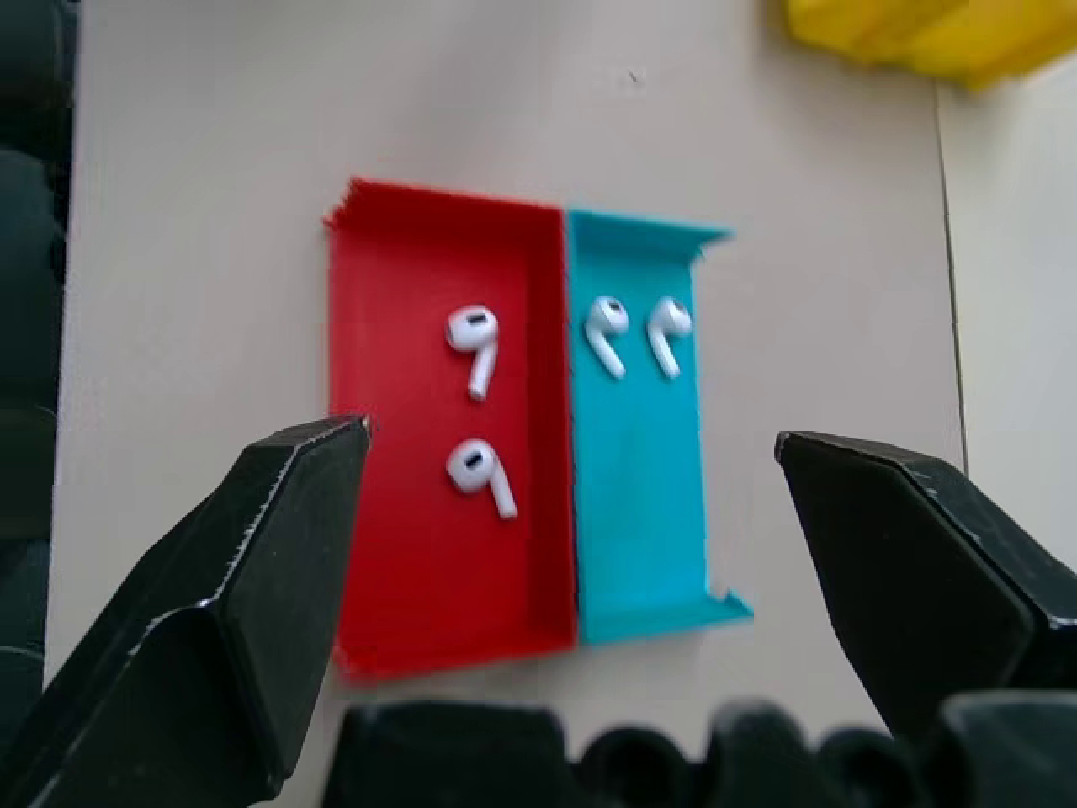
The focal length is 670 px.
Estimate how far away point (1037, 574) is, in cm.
6.1
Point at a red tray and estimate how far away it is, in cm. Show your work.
Pixel: (455, 584)
Endpoints: (446, 192), (456, 665)
Size in the image = √((456 - 446)² + (665 - 192)²) = 473 px
Real size ≈ 14.5 cm
Distance from the camera = focal length · real size / size in the image = 670 · 14.5 / 473 = 20.5 cm
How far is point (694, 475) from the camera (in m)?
0.266
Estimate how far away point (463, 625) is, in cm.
22.2
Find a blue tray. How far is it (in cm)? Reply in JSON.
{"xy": [641, 512], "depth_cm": 25.4}
